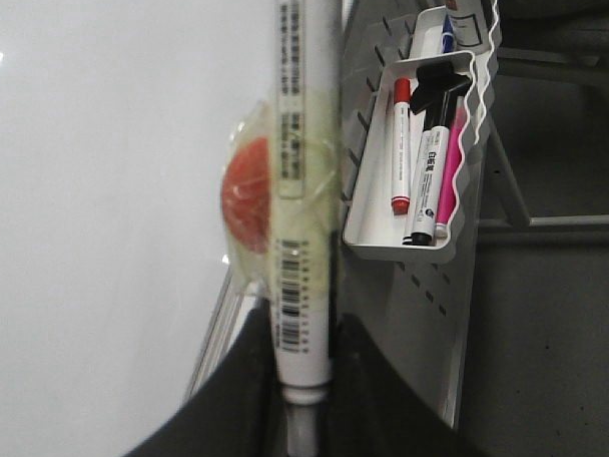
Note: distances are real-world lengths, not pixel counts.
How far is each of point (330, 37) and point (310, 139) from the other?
2.0 centimetres

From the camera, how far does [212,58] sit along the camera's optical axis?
0.899 feet

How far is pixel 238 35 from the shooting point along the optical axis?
0.932ft

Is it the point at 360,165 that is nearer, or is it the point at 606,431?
the point at 360,165

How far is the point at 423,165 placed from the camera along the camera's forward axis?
39.9cm

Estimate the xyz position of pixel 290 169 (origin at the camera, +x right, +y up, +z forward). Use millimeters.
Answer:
(-3, 12, 98)

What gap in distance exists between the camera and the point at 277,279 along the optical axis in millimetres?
103

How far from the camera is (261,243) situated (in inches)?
4.60

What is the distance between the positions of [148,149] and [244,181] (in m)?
0.150

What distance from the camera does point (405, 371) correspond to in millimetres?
486

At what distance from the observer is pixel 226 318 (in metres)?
0.227

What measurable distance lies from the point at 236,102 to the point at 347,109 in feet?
0.554

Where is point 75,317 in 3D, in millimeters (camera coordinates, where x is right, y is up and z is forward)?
(-97, -37, 212)

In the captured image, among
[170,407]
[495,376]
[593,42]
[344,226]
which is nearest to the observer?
[170,407]

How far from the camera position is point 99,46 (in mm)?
257

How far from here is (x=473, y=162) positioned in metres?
0.417

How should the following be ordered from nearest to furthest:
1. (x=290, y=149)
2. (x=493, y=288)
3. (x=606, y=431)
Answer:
(x=290, y=149) < (x=606, y=431) < (x=493, y=288)

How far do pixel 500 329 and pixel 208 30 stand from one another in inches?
33.29

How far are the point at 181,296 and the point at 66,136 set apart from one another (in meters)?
0.095

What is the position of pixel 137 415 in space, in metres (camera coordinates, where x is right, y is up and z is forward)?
(-0.068, -0.076, 0.207)

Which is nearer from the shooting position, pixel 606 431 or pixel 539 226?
pixel 606 431

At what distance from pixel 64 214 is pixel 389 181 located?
0.894 ft

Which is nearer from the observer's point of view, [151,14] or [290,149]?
[290,149]
